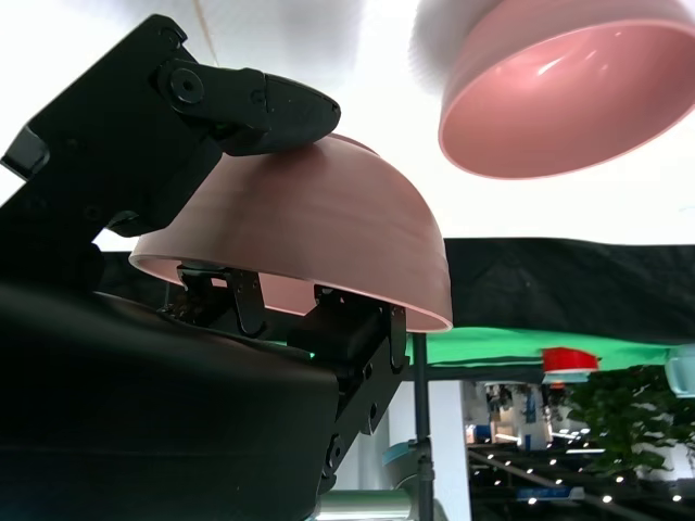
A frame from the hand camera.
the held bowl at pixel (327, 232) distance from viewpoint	0.108 m
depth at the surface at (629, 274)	0.764 m
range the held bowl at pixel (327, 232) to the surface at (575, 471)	4.768 m
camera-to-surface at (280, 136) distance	0.102 m
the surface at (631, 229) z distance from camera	0.521 m
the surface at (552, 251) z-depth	0.770 m
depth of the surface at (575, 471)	3.931 m
